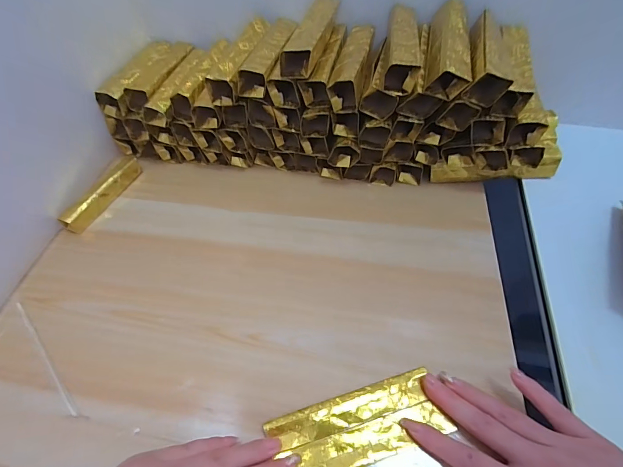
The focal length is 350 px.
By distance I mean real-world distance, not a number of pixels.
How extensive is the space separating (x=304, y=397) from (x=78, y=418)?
172 millimetres

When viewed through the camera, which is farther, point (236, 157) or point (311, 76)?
point (236, 157)

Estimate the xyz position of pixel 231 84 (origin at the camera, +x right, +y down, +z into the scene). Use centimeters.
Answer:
(-8.0, -14.7, 35.3)

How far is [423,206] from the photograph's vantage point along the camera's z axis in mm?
387

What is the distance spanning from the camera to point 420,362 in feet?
0.93

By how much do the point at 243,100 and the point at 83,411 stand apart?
1.040ft

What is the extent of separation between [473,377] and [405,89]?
0.26 metres

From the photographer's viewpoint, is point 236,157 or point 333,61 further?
point 236,157

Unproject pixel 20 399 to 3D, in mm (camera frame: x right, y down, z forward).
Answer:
(-231, 132, 266)

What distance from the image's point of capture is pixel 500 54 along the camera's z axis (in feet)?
1.09

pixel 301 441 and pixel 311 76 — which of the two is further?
pixel 311 76

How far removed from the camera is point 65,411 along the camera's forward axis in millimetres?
258

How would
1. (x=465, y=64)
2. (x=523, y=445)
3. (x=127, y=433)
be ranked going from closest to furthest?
1. (x=523, y=445)
2. (x=127, y=433)
3. (x=465, y=64)

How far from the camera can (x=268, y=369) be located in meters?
0.28

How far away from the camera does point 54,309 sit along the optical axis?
31.2 cm

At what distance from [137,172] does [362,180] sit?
0.28 m

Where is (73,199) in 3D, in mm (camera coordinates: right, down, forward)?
(-266, -37, 388)

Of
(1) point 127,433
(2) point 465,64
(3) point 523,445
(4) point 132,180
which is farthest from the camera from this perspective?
(4) point 132,180

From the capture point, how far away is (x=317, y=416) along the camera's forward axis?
0.25 meters

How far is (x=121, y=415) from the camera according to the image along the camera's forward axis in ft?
0.85

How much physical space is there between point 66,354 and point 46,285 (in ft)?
0.27

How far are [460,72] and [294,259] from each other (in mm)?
225

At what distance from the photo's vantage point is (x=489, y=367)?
280 millimetres
